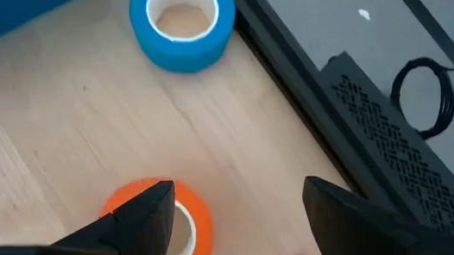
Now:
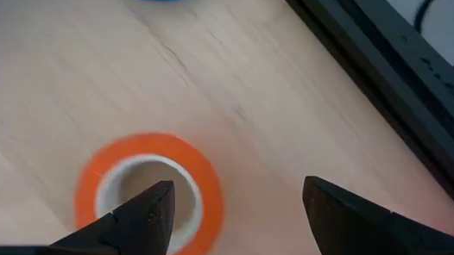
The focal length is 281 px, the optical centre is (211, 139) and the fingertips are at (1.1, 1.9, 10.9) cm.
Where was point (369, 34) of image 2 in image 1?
[334, 119]
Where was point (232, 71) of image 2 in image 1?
[228, 132]
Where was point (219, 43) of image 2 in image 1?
[220, 110]
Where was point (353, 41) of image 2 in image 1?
[322, 123]
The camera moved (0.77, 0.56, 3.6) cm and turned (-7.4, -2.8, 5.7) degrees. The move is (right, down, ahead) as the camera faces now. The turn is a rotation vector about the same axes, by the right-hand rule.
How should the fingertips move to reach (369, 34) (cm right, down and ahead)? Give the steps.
Same point in image 1: (334, 119)
Lens distortion: small
With the camera's turn undone = (334, 119) rotated by (7.4, 2.8, -5.7) degrees = (349, 68)
Parallax in y = 68 - 34 = 34 px
Pixels from centre = 68 - 139 = -71 px
Depth = (focal length * move down - pixels from centre * move ahead) / parallax = (281 * 0.56 - (-71) * 3.6) / 34 = (157.36 - (-255.6)) / 34 = 412.96 / 34 = 12.1 cm
Right of the camera = (x - centre x) * depth / focal length = (369 - 211) * 12.1 / 281 = 6.8 cm
Down from the camera = (y - centre y) * depth / focal length = (34 - 139) * 12.1 / 281 = -4.5 cm
Offset = (right, down, depth) - fingertips = (6.8, -4.5, 12.1) - (1.1, 1.9, 10.9) = (5.7, -6.4, 1.2) cm
Between the fingers? no
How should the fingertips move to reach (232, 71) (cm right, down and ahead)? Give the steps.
Same point in image 1: (228, 132)
Lens distortion: small
With the camera's turn undone = (228, 132) rotated by (7.4, 2.8, -5.7) degrees = (240, 93)
Parallax in y = 93 - 71 = 22 px
Pixels from centre = 93 - 139 = -46 px
Depth = (focal length * move down - pixels from centre * move ahead) / parallax = (281 * 0.56 - (-46) * 3.6) / 22 = (157.36 - (-165.6)) / 22 = 322.96 / 22 = 14.7 cm
Right of the camera = (x - centre x) * depth / focal length = (232 - 211) * 14.7 / 281 = 1.1 cm
Down from the camera = (y - centre y) * depth / focal length = (71 - 139) * 14.7 / 281 = -3.6 cm
Offset = (right, down, depth) - fingertips = (1.1, -3.6, 14.7) - (1.1, 1.9, 10.9) = (0.0, -5.5, 3.8) cm
Between the fingers? no
